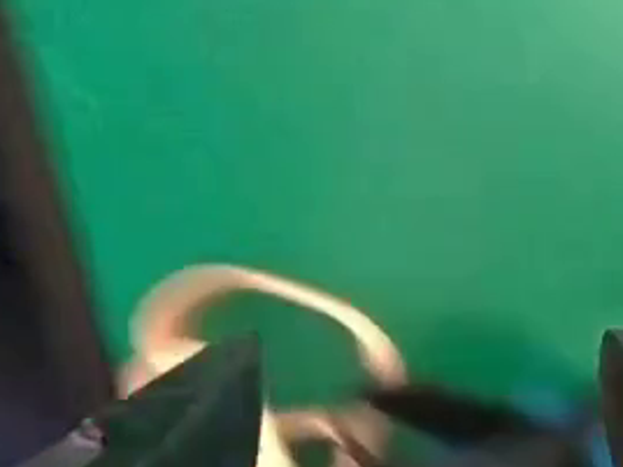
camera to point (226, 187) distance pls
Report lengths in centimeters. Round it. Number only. 21
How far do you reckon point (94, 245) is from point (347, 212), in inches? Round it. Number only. 3
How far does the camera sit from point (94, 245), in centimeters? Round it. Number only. 24
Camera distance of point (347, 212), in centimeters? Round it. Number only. 20
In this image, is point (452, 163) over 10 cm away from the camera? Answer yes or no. yes
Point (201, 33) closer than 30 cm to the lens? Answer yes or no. yes
